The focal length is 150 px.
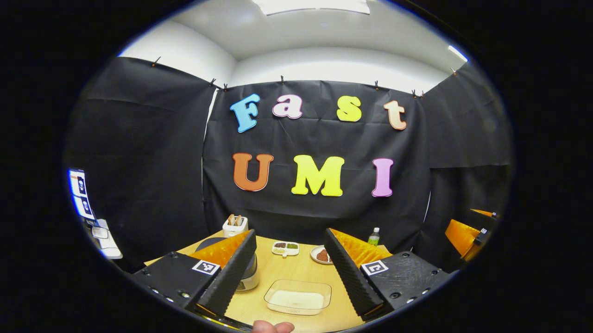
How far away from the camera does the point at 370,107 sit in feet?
3.036

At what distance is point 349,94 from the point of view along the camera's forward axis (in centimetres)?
96.1

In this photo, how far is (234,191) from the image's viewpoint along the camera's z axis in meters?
1.018

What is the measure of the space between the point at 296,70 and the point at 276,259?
1758 mm

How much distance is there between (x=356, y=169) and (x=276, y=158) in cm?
54.4

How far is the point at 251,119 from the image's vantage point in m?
1.039

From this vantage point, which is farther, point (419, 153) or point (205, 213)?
point (205, 213)

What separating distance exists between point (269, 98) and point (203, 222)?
128.0 centimetres

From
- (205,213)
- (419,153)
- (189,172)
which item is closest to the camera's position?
(419,153)

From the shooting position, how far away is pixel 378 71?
98.2 cm

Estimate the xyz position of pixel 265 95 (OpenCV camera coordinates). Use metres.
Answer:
(-0.240, -0.668, 1.034)

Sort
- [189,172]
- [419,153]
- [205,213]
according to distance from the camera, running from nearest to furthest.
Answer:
[419,153] → [189,172] → [205,213]

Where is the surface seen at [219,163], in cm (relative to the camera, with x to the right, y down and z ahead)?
(-58.9, -4.7, 104.1)

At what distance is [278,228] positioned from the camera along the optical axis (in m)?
0.952

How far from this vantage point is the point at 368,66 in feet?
3.304

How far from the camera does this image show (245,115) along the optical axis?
1.038m

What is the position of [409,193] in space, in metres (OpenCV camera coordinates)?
(0.756, 0.187, 0.760)

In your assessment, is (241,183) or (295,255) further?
(241,183)

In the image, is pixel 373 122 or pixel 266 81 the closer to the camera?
pixel 373 122

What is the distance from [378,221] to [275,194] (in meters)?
0.726

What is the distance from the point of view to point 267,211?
97.5 cm

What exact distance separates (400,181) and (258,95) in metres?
1.287

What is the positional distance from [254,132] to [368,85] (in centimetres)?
102.8
